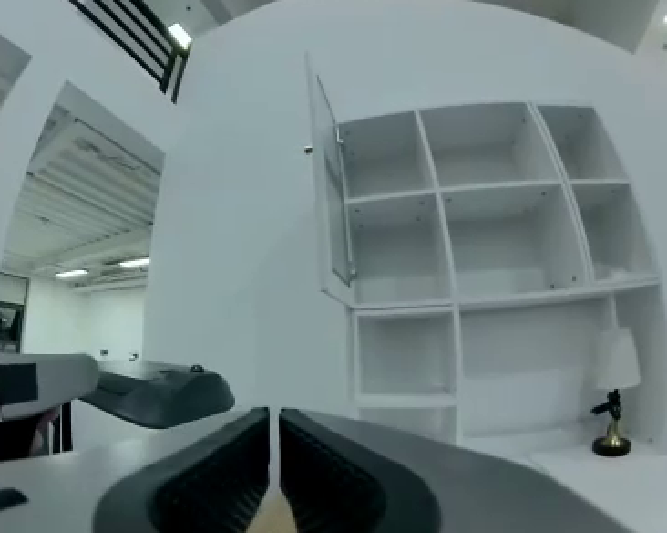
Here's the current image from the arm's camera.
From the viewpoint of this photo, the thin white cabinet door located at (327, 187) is 57 centimeters away.
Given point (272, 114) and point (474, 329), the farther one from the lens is point (272, 114).
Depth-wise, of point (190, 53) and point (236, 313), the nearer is point (236, 313).
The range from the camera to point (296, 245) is 111 centimeters.
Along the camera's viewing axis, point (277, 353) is 101 centimeters out.
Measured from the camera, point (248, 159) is 128 centimeters away.
